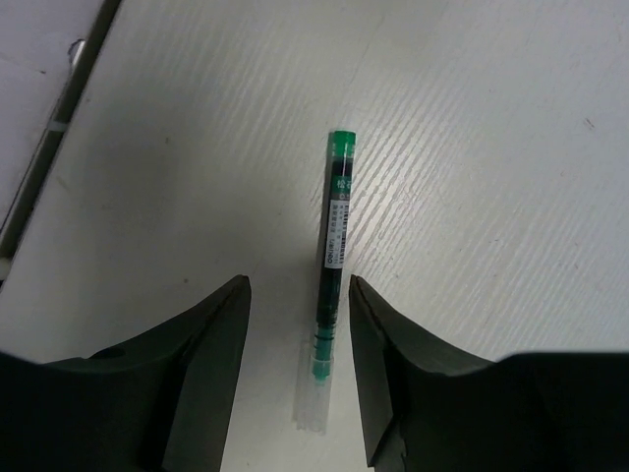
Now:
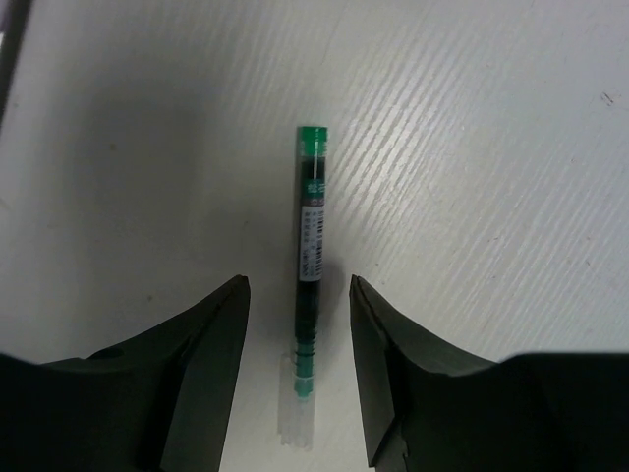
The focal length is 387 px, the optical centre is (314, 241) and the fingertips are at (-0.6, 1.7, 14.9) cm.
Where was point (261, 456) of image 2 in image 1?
[276, 441]
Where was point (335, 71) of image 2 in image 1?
[364, 86]
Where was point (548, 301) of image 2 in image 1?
[542, 300]
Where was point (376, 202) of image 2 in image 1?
[394, 201]
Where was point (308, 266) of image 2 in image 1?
[333, 254]
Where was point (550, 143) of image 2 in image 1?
[543, 158]
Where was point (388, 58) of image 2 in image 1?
[408, 79]
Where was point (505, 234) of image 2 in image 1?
[504, 236]
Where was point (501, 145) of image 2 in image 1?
[501, 157]
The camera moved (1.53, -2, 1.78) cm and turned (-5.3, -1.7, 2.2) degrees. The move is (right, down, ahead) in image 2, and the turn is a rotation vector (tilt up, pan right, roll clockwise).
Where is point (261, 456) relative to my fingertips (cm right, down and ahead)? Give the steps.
Match in image 1: (276, 441)
Lens distortion: small
Without the rotation = (276, 441) rotated by (5.3, 1.7, -2.2) degrees = (296, 398)
Disparity in y = 398 − 456 = -58 px
Pixels from centre = 398 − 241 = 157 px
Depth = (focal length × move down − pixels from centre × move ahead) ÷ disparity = (387 × (-2) − 157 × 1.78) ÷ (-58) = (-774 − 279.46) ÷ (-58) = -1053.46 ÷ (-58) = 18.2 cm
Right of the camera = (x − centre x) × depth ÷ focal length = (261 − 314) × 18.2 ÷ 387 = -2.5 cm
Down from the camera = (y − centre y) × depth ÷ focal length = (456 − 241) × 18.2 ÷ 387 = 10.1 cm
From the fingertips = (right, down, depth) − fingertips = (-2.5, 10.1, 18.2) − (-0.6, 1.7, 14.9) = (-1.9, 8.4, 3.3) cm
Between the fingers? no
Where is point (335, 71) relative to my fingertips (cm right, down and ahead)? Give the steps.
Match in image 1: (364, 86)
Lens distortion: small
Without the rotation = (364, 86) rotated by (5.3, 1.7, -2.2) degrees = (371, 40)
Disparity in x = 371 − 335 = 36 px
Pixels from centre = 371 − 314 = 57 px
Depth = (focal length × move right − pixels from centre × move ahead) ÷ disparity = (387 × 1.53 − 57 × 1.78) ÷ 36 = (592.11 − 101.46) ÷ 36 = 490.65 ÷ 36 = 13.6 cm
Right of the camera = (x − centre x) × depth ÷ focal length = (335 − 314) × 13.6 ÷ 387 = 0.7 cm
Down from the camera = (y − centre y) × depth ÷ focal length = (71 − 241) × 13.6 ÷ 387 = -6.0 cm
From the fingertips = (right, down, depth) − fingertips = (0.7, -6.0, 13.6) − (-0.6, 1.7, 14.9) = (1.3, -7.7, -1.3) cm
Between the fingers? no
